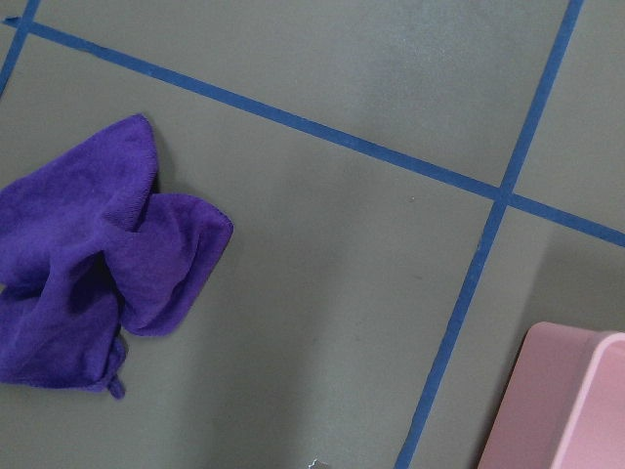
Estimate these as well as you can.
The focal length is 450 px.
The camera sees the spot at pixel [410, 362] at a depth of 13.3 inches.
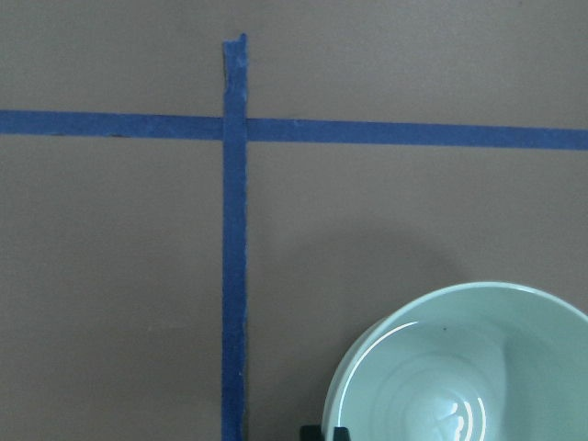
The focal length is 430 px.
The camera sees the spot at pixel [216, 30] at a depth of 7.1 inches.
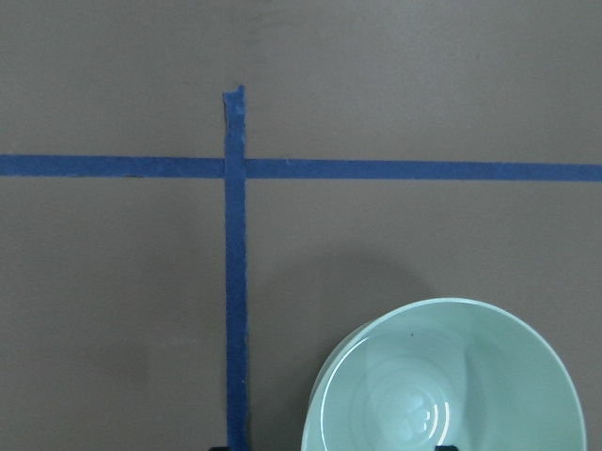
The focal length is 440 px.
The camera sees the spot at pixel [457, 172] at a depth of 9.0 inches.
